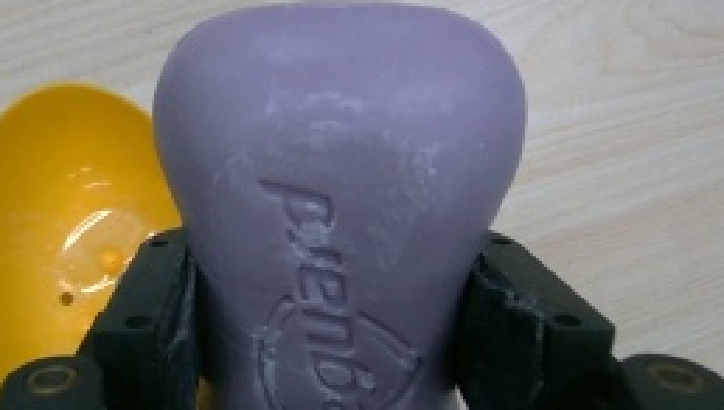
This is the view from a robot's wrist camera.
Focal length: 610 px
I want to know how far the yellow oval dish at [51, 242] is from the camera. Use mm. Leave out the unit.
167
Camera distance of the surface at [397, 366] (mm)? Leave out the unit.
83
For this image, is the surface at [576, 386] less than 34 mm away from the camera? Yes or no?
no
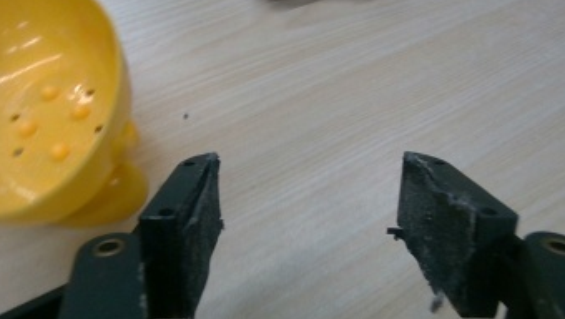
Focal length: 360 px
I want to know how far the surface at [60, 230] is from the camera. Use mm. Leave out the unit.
149
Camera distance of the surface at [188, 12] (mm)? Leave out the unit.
260
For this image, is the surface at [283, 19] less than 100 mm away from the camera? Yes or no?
no
